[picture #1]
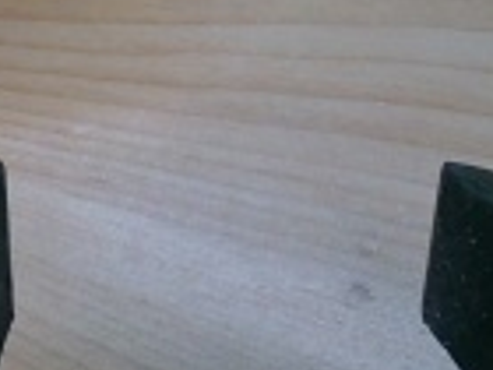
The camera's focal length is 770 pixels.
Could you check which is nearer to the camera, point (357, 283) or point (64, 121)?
point (357, 283)
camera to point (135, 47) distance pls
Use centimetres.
17.4 cm
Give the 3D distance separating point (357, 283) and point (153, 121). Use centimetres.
5.5 cm
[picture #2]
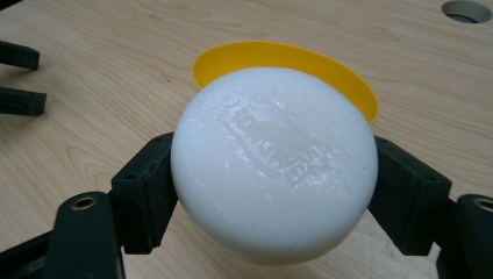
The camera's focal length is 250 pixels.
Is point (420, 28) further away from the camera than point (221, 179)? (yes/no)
yes
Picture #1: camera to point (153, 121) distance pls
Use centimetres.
16.1 cm
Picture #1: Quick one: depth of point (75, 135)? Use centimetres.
16.1 cm
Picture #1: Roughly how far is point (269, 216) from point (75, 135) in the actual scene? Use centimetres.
4.7 cm
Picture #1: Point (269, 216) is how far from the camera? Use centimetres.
14.6 cm
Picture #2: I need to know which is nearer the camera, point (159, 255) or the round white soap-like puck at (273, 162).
the round white soap-like puck at (273, 162)
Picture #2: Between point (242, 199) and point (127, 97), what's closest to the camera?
point (242, 199)
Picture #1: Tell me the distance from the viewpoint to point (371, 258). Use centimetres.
14.0 cm
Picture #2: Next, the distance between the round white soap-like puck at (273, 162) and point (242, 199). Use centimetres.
1.3 cm
